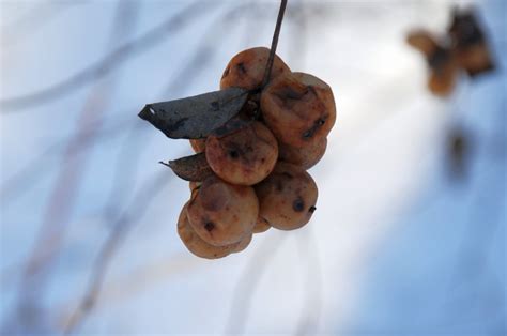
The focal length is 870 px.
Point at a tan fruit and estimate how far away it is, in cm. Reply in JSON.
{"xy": [298, 108], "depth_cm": 13.2}
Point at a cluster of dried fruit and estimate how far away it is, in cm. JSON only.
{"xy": [259, 157], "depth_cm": 13.0}
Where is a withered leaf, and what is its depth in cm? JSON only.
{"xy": [195, 113], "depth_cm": 13.2}
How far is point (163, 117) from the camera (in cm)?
13.1
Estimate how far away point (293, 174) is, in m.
0.136
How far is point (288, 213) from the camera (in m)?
0.133
